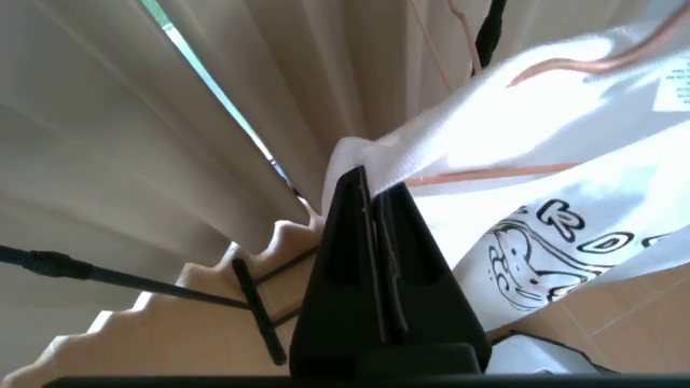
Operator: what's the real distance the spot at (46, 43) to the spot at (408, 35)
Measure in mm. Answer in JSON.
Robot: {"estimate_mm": 654}
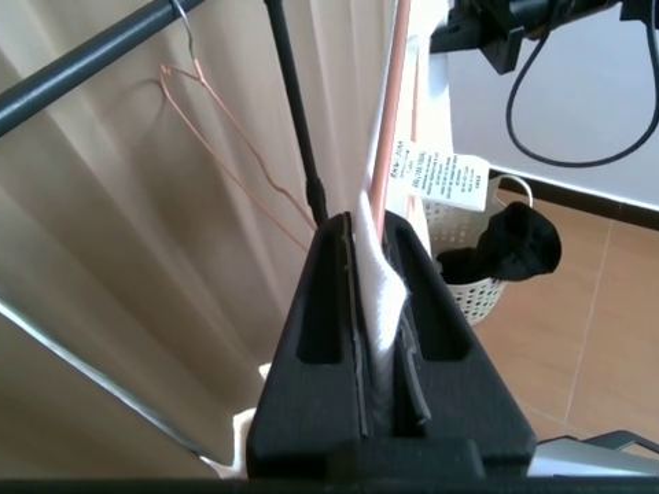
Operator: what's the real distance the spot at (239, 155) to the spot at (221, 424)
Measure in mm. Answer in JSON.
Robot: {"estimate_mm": 767}
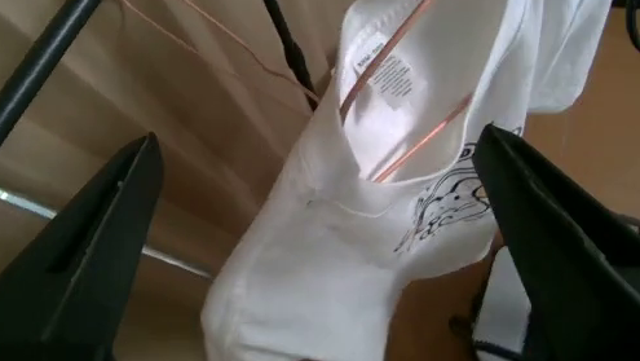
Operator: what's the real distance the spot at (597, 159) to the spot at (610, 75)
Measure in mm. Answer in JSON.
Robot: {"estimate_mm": 322}
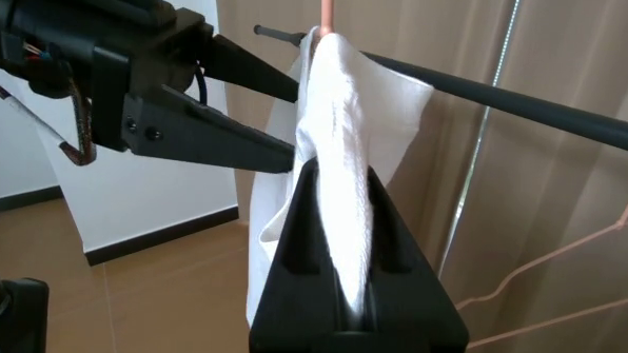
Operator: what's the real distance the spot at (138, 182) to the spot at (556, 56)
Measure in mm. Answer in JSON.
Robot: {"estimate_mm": 1864}
